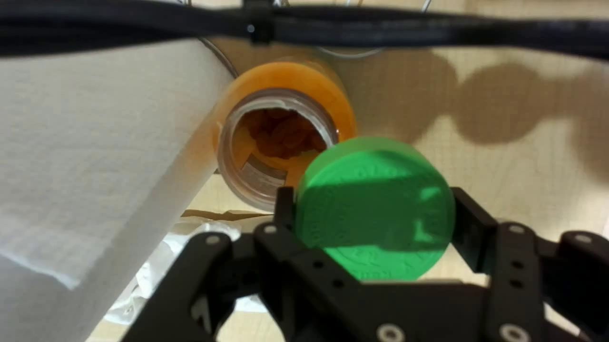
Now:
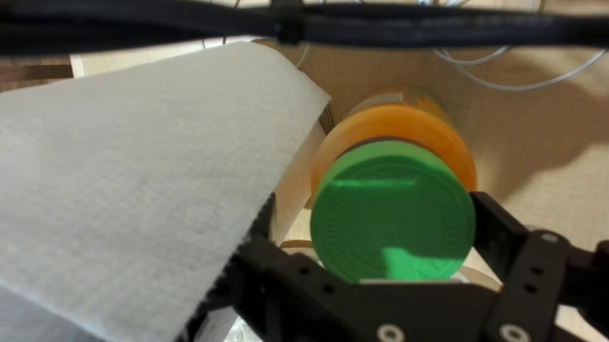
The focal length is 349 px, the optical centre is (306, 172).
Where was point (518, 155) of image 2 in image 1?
[364, 115]
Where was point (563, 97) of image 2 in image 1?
[392, 63]
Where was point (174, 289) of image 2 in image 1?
on the gripper
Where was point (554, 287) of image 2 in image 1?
on the gripper
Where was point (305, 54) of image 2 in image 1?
hidden
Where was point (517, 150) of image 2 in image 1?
[363, 111]
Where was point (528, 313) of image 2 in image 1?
on the gripper
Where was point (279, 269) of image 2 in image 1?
on the gripper
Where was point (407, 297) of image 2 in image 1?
on the gripper
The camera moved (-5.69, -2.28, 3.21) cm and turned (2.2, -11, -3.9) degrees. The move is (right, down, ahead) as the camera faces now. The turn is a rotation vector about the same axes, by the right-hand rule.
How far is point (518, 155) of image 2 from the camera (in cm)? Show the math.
In image 1: (364, 115)
Lens distortion: small
With the camera's turn undone = (364, 115) rotated by (-2.2, 11, 3.9) degrees = (439, 133)
Parallax in x = 439 - 518 = -79 px
Pixels from centre = 439 - 306 = 133 px
Depth = (focal length × move right - pixels from centre × move ahead) / parallax = (349 × (-5.69) - 133 × 3.21) / (-79) = (-1985.81 - 426.93) / (-79) = -2412.74 / (-79) = 30.5 cm
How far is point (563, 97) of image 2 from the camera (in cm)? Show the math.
In image 1: (392, 63)
Lens distortion: small
With the camera's turn undone = (392, 63) rotated by (-2.2, 11, 3.9) degrees = (474, 79)
Parallax in x = 474 - 563 = -89 px
Pixels from centre = 474 - 306 = 168 px
Depth = (focal length × move right - pixels from centre × move ahead) / parallax = (349 × (-5.69) - 168 × 3.21) / (-89) = (-1985.81 - 539.28) / (-89) = -2525.09 / (-89) = 28.4 cm
